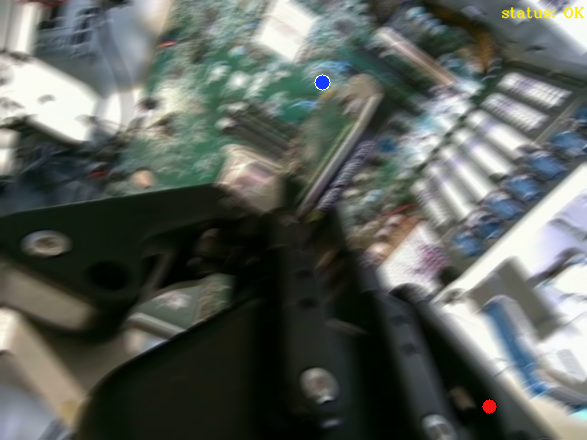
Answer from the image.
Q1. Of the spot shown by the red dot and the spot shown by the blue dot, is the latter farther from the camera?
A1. Yes.

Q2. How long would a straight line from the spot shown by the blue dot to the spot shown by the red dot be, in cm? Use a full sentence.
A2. The straight-line distance between the spot shown by the blue dot and the spot shown by the red dot is 32.0 cm.

